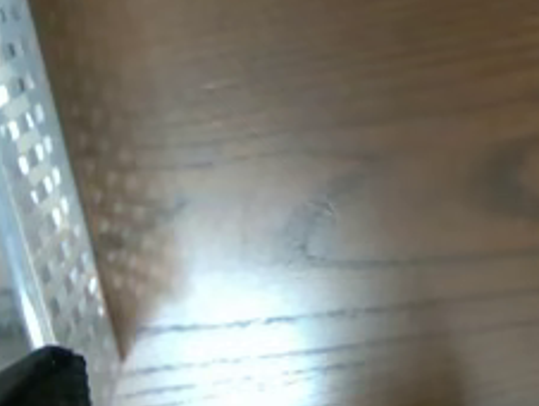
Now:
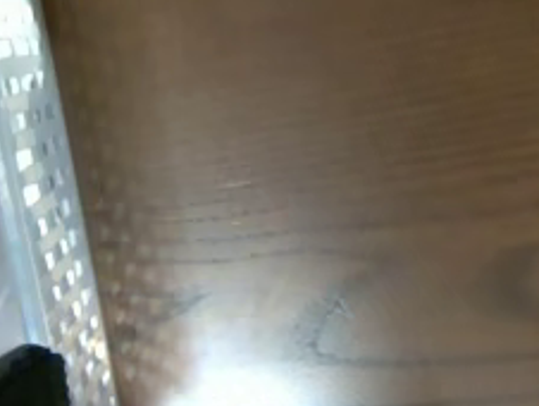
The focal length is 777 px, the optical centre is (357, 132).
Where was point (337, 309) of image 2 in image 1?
[325, 210]
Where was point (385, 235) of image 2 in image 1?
[372, 133]
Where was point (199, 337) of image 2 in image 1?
[186, 244]
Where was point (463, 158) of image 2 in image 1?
[452, 51]
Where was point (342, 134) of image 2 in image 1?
[324, 30]
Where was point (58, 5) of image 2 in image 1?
out of view
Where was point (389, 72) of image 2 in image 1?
out of view
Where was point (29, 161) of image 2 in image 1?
out of view
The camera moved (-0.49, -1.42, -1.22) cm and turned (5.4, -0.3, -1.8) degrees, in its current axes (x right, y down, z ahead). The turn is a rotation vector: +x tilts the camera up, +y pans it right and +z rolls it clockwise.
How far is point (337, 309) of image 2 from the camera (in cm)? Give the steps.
Match in image 1: (325, 210)
Lens distortion: small
Without the rotation = (325, 210) rotated by (-5.4, 0.3, 1.8) degrees = (325, 284)
Shift in y = 284 - 309 = -25 px
Pixels from centre = 284 - 132 = 152 px
Depth = (focal length · move down - pixels from centre · move ahead) / shift = (777 · (-1.42) - 152 · (-1.22)) / (-25) = (-1103.34 - (-185.44)) / (-25) = -917.9 / (-25) = 36.7 cm
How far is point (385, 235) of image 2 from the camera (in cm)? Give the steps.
Match in image 1: (372, 133)
Lens distortion: small
Without the rotation = (372, 133) rotated by (-5.4, 0.3, 1.8) degrees = (375, 207)
Shift in y = 207 - 235 = -28 px
Pixels from centre = 207 - 132 = 75 px
Depth = (focal length · move down - pixels from centre · move ahead) / shift = (777 · (-1.42) - 75 · (-1.22)) / (-28) = (-1103.34 - (-91.5)) / (-28) = -1011.84 / (-28) = 36.1 cm
